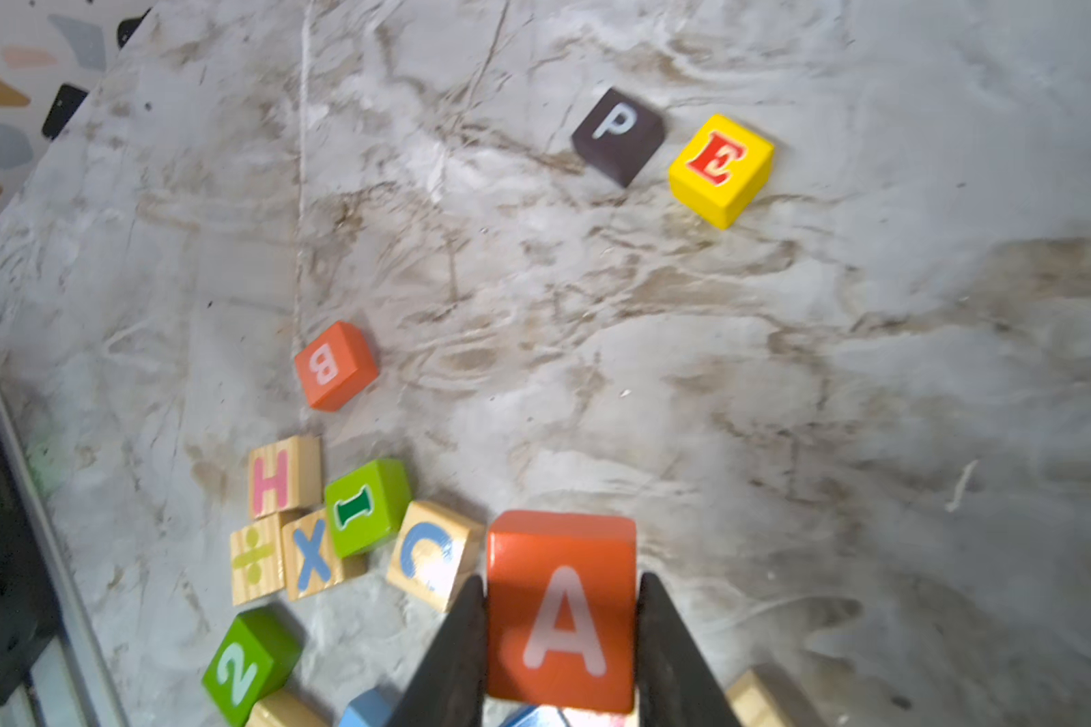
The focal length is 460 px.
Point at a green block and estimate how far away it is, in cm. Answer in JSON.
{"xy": [250, 668], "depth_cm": 19.1}
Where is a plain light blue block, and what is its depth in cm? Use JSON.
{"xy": [369, 710], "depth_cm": 17.6}
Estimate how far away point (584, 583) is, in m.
0.085
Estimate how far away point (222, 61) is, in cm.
33.4
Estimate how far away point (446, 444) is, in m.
0.204
